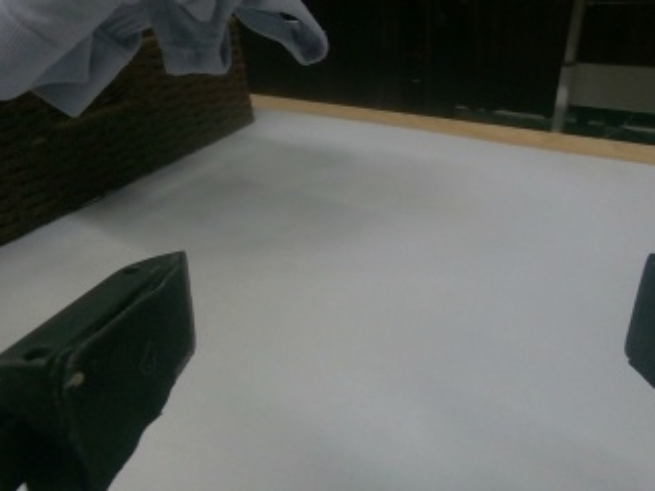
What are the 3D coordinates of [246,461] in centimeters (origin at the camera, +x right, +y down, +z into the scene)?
(-3.5, 9.5, 19.8)

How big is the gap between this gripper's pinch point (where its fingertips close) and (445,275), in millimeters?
180

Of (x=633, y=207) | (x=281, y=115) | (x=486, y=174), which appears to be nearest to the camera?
(x=633, y=207)

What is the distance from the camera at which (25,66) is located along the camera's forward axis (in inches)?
10.20

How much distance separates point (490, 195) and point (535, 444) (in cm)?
21.9

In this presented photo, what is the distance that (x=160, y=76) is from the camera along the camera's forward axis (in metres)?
0.451

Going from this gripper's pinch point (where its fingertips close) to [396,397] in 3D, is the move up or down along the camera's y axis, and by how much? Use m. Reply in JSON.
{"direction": "down", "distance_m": 0.067}

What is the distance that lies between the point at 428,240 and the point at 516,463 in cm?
16.6

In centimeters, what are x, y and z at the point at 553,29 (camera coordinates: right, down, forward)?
(94.9, -90.7, 178.3)

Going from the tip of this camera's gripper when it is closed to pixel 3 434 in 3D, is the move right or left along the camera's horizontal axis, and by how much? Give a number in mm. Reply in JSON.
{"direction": "left", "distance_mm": 60}

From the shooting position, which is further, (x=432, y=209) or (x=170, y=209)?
(x=170, y=209)

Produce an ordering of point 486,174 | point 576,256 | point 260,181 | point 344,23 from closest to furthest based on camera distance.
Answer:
point 576,256 < point 486,174 < point 260,181 < point 344,23

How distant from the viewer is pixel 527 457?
179 mm

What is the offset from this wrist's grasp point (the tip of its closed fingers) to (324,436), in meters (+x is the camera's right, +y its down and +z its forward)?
(-0.019, 0.080, 0.091)

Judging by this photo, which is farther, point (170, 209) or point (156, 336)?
point (170, 209)

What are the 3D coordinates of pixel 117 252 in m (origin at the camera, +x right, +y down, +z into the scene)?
(-0.159, 0.006, 0.352)

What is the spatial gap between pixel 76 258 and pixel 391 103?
63.52 inches

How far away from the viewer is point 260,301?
28.4 centimetres

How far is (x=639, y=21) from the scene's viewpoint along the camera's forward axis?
1.452 metres

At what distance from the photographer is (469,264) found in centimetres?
28.7

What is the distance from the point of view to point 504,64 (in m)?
1.967

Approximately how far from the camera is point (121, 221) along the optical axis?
0.390m

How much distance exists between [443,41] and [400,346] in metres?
1.765

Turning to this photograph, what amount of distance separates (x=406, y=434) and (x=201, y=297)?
0.527 feet

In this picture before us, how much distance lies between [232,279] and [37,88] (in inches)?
6.90

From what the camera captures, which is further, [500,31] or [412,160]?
[500,31]

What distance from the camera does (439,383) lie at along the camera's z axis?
0.707 feet
